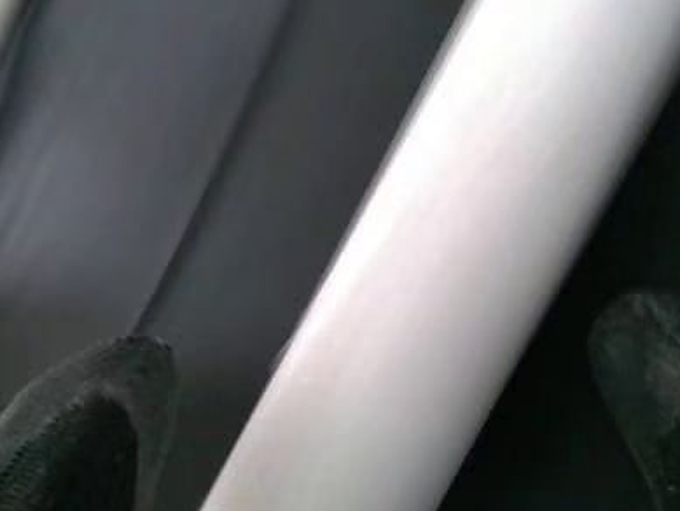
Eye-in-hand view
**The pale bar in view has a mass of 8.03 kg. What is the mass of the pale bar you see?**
8.03 kg

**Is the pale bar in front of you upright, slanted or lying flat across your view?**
It is slanted across your view.

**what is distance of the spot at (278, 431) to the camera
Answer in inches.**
The depth is 4.2 inches.

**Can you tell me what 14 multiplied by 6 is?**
14 multiplied by 6 is 84.

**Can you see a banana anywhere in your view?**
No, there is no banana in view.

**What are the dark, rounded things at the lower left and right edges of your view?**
Your gripper's fingers

